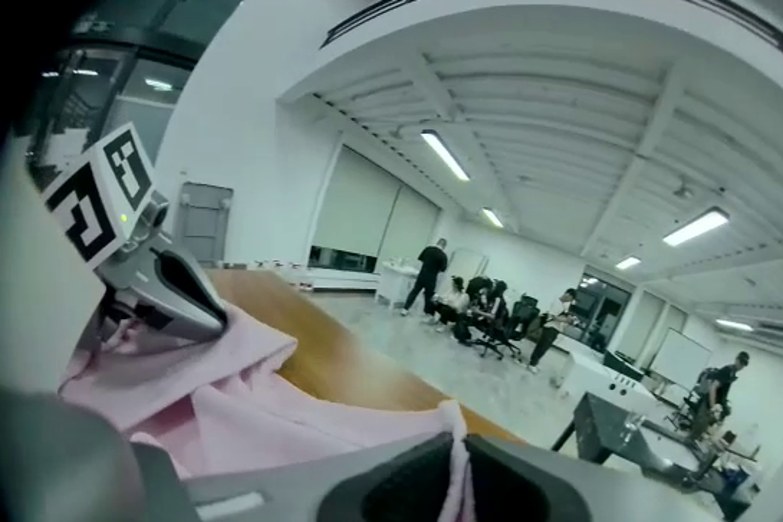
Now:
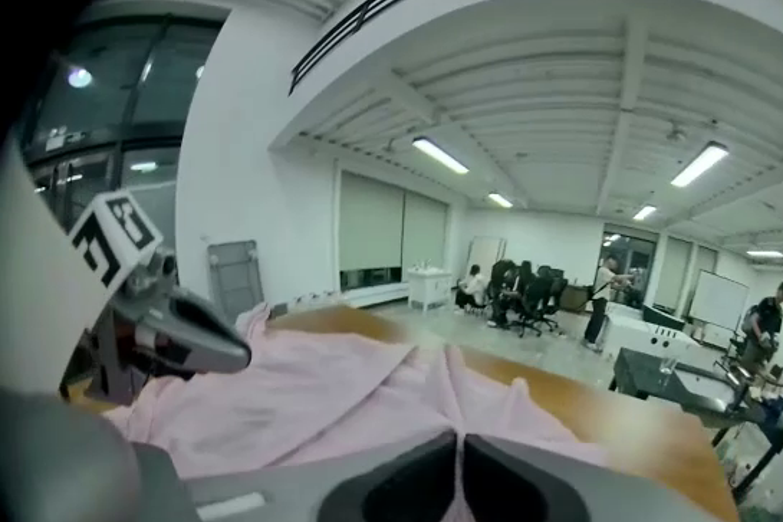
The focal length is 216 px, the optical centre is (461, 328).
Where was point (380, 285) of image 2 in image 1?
[350, 271]
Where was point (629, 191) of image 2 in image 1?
[619, 240]
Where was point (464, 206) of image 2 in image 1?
[456, 215]
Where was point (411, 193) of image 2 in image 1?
[407, 187]
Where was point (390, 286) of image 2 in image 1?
[359, 275]
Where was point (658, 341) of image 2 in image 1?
[616, 388]
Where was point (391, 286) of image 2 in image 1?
[361, 275]
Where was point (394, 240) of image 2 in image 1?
[376, 230]
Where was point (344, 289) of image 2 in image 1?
[311, 266]
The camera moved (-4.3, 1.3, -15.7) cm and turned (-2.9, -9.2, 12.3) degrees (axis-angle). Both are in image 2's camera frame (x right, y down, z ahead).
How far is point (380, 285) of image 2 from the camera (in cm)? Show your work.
Same point in image 1: (350, 271)
Lens distortion: too large to triangulate
Depth: about 449.6 cm
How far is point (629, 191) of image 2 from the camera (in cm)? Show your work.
Same point in image 1: (619, 240)
Lens distortion: too large to triangulate
Depth: about 304.3 cm
